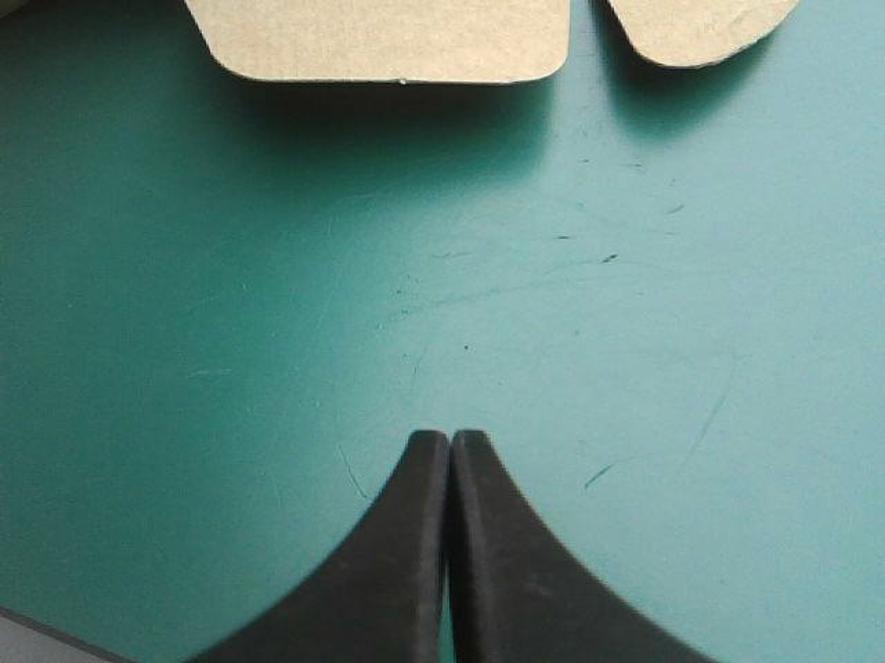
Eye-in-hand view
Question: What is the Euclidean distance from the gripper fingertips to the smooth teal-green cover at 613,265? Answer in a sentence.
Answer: The fingertips are 152 millimeters from the smooth teal-green cover at 613,265.

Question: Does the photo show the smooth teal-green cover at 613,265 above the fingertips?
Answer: Yes.

